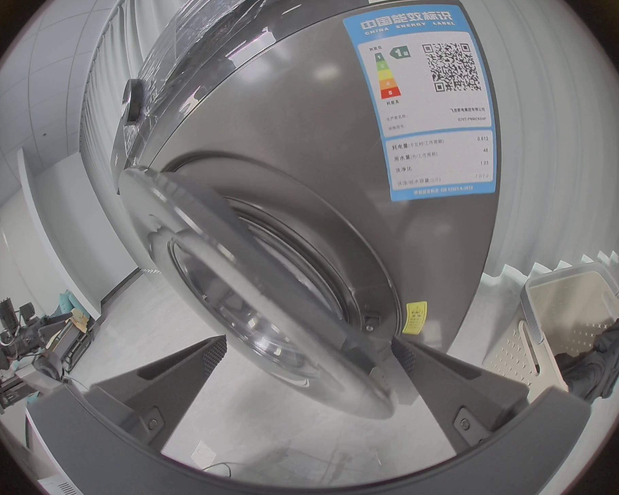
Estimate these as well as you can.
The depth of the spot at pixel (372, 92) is 2.8 inches.
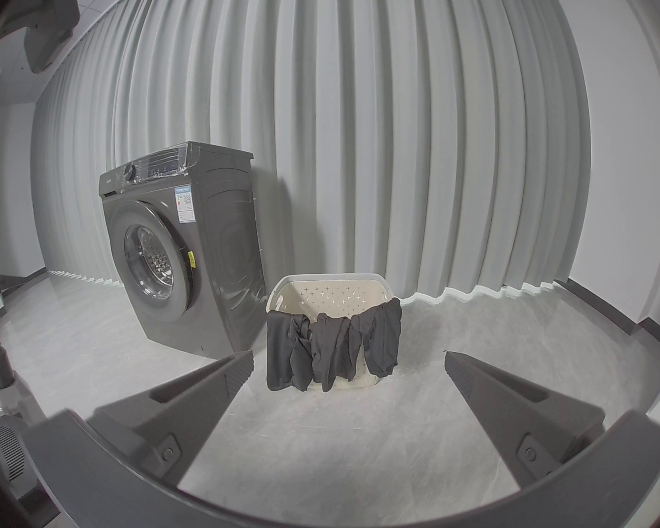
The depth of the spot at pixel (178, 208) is 21.4 inches.
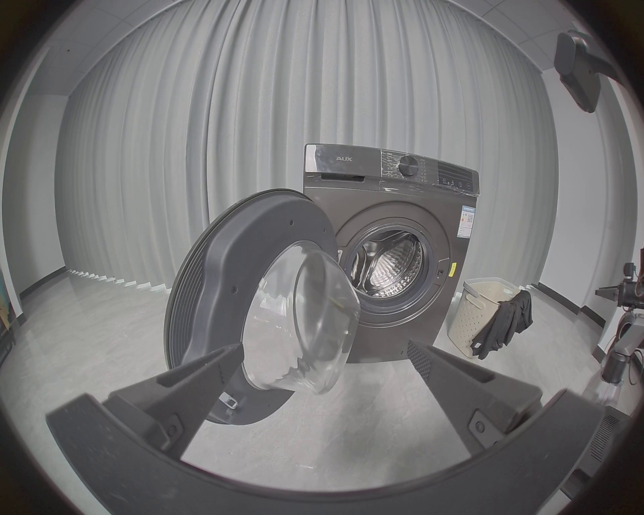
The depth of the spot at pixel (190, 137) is 31.0 inches.
